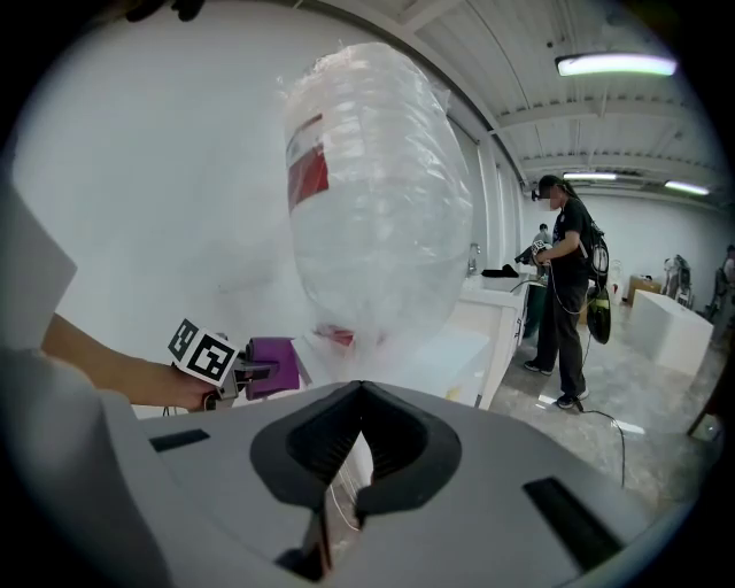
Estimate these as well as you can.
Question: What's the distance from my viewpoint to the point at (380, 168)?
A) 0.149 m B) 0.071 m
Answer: A

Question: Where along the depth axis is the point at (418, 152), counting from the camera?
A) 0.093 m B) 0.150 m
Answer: B

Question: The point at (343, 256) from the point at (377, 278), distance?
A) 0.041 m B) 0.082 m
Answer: A

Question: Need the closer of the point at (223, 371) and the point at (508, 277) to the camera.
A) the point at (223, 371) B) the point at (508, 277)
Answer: A

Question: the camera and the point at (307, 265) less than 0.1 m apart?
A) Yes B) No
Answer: B

